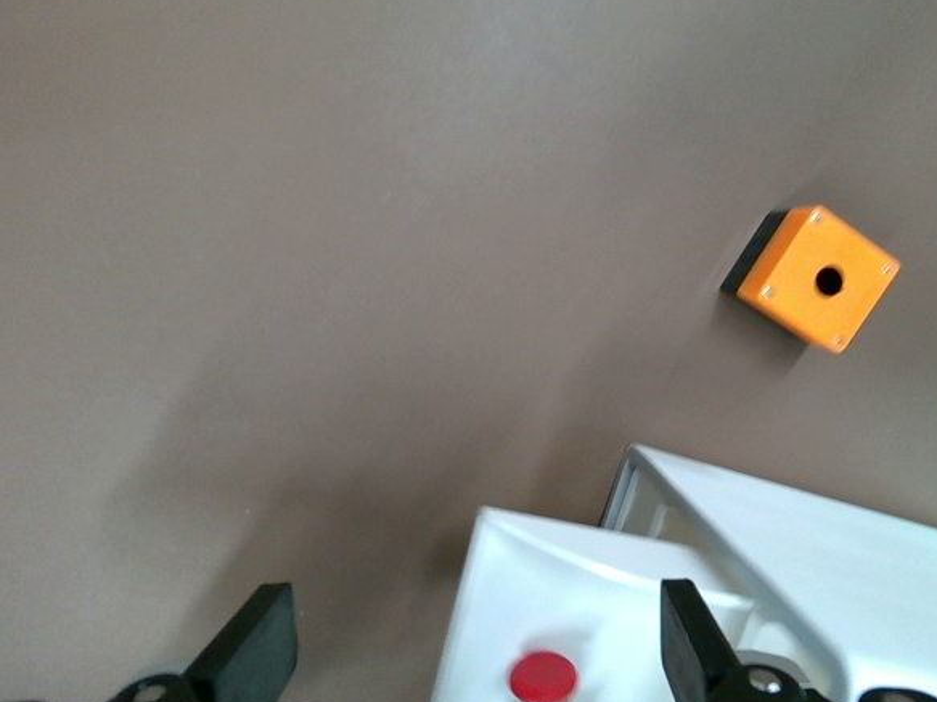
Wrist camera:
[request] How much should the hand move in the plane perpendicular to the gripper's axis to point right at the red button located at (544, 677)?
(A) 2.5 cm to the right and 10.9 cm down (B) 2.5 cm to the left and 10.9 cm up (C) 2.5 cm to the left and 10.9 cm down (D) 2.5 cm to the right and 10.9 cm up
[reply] A
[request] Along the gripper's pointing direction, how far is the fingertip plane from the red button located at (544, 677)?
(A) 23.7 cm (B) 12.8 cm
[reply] B
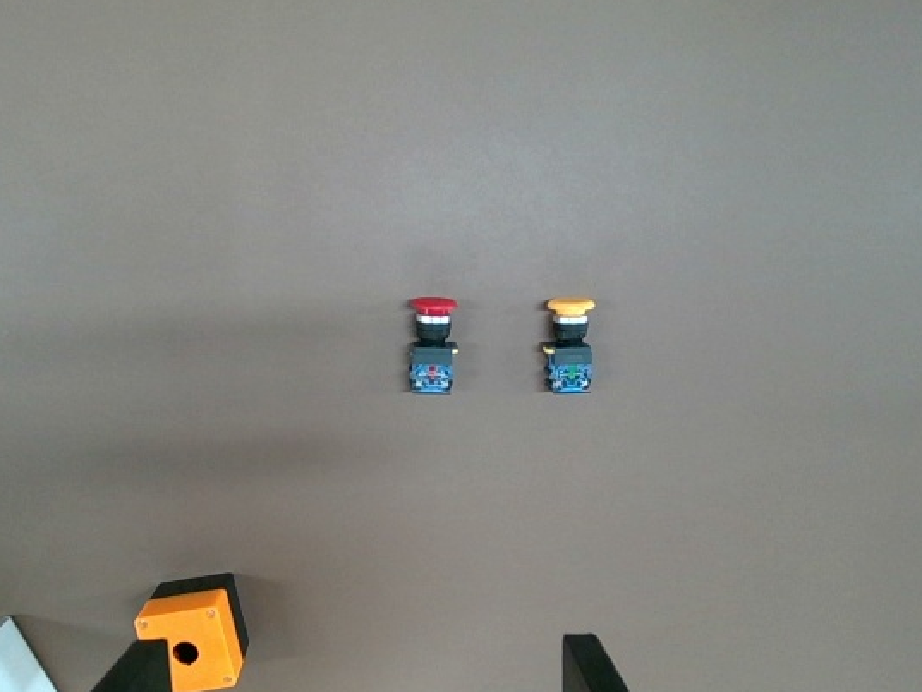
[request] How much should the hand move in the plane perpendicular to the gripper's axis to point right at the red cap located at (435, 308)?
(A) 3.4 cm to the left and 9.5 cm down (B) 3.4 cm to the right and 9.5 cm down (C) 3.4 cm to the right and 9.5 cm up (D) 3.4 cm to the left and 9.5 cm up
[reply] C
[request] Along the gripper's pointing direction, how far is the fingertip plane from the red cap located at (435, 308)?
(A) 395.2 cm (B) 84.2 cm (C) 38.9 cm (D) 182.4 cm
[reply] C
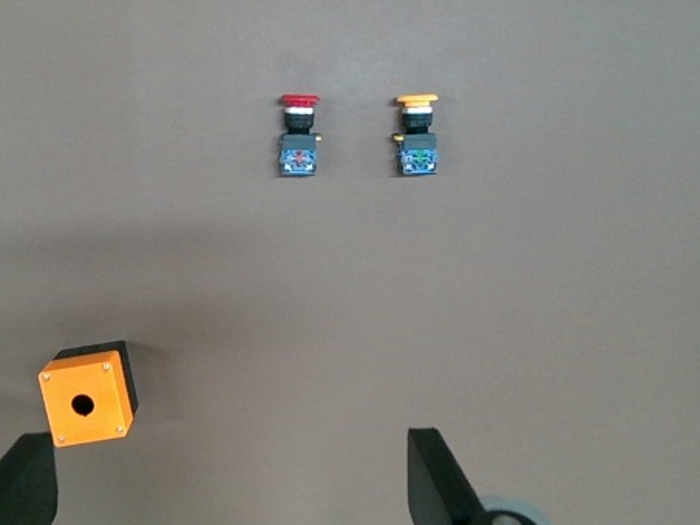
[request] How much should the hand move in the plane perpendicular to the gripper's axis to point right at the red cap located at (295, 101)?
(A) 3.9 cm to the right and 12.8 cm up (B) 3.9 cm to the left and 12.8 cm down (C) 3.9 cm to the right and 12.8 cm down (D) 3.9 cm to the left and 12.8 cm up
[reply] A
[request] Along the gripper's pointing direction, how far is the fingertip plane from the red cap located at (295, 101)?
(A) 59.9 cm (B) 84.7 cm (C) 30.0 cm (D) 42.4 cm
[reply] D
